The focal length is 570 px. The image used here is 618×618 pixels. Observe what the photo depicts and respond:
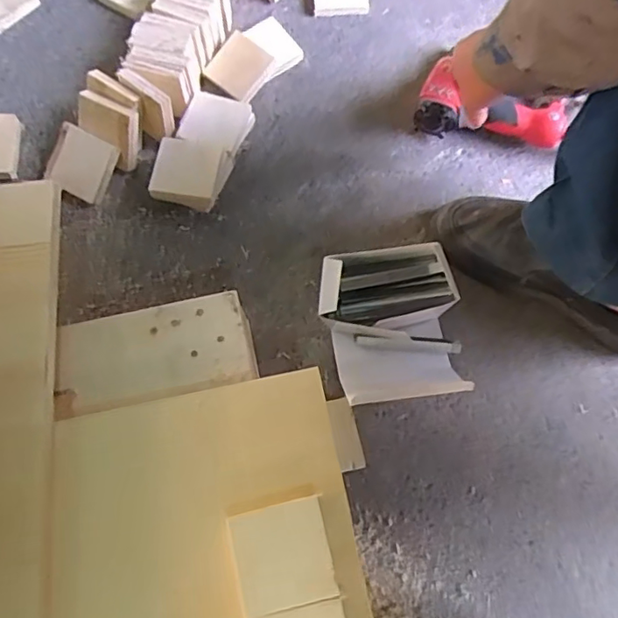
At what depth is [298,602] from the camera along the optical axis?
0.421 metres

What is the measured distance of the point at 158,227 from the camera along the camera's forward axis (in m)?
0.669

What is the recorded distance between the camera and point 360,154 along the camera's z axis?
702mm

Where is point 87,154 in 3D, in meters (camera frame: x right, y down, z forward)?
(-0.262, -0.183, 0.669)

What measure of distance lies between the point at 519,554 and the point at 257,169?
513mm

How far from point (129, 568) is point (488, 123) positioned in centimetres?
59.1

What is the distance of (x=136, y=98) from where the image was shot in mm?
642

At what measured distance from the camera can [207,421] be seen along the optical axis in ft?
1.590

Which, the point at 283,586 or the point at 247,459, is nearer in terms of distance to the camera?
the point at 283,586

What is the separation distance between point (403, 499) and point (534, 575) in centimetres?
14.3

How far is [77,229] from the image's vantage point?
669 mm

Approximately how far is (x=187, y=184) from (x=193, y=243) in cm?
6.8

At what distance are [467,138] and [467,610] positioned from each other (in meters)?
0.526

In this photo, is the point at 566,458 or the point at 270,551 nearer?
the point at 270,551

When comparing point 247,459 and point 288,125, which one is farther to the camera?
point 288,125

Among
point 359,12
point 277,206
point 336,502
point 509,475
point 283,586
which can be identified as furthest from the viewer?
point 359,12

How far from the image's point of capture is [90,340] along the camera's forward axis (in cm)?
51.9

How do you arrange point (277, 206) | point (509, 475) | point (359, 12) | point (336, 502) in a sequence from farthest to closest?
point (359, 12) > point (277, 206) > point (509, 475) > point (336, 502)

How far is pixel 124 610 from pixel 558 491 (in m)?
0.428

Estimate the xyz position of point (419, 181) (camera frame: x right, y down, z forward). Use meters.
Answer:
(0.136, -0.156, 0.695)

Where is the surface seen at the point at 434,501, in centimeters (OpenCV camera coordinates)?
(12.8, 19.6, 57.9)

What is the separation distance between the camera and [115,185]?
684mm

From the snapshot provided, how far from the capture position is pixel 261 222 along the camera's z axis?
0.676 meters
